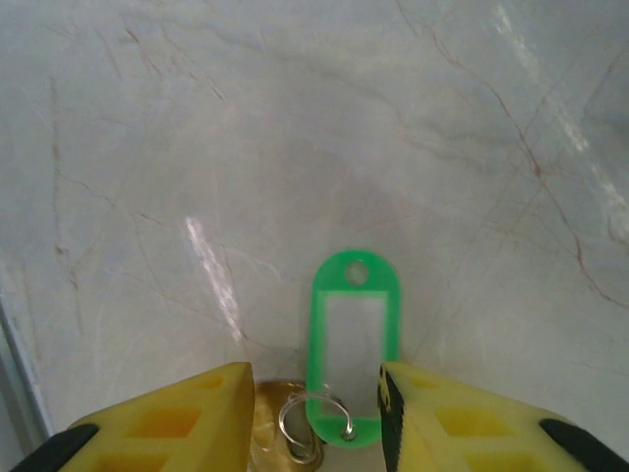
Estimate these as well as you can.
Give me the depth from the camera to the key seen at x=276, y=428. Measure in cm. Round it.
10 cm.
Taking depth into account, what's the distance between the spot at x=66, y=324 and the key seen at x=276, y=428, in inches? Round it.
3 in.
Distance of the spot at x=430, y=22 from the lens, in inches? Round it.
4 in.
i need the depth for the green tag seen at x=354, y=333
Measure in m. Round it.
0.10 m.
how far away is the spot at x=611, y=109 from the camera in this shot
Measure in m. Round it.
0.09 m.
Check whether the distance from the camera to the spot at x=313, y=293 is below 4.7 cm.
No.
